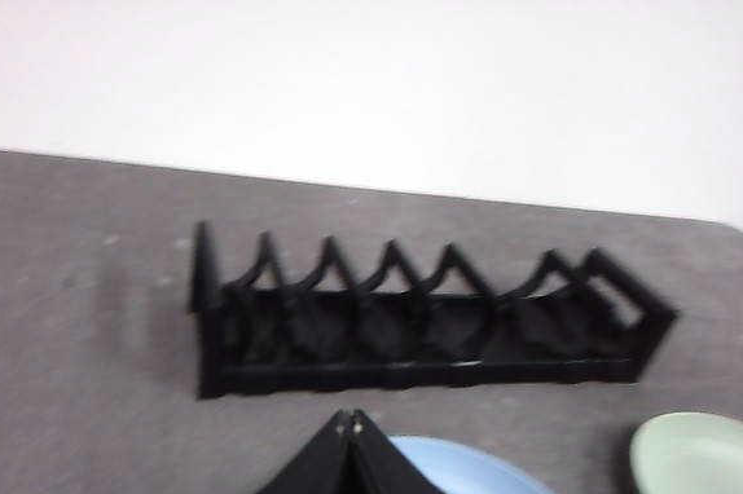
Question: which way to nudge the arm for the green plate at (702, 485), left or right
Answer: Right

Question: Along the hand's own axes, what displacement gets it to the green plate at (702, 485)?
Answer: 10.3 in to the right; 8.0 in down; 9.9 in forward

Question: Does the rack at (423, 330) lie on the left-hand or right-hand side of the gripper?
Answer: Right

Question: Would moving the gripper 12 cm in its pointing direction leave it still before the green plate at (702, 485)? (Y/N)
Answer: Y

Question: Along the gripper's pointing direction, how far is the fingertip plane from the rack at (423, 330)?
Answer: ~11.7 in

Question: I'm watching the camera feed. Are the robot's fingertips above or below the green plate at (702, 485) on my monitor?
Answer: Above

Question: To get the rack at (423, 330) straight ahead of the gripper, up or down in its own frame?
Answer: Down

